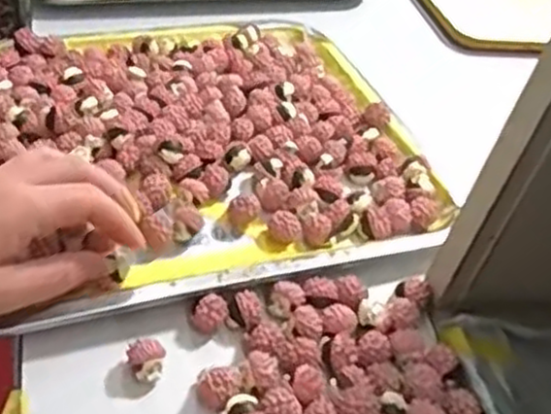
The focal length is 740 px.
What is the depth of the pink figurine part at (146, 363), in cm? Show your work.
Edge pixels: (146, 337), (146, 384)
Real span ≈ 2.4 cm
Apparent span = 384 - 337 = 47 px
Depth = focal length × real span / apparent span = 740 × 2.4 / 47 = 37.8 cm
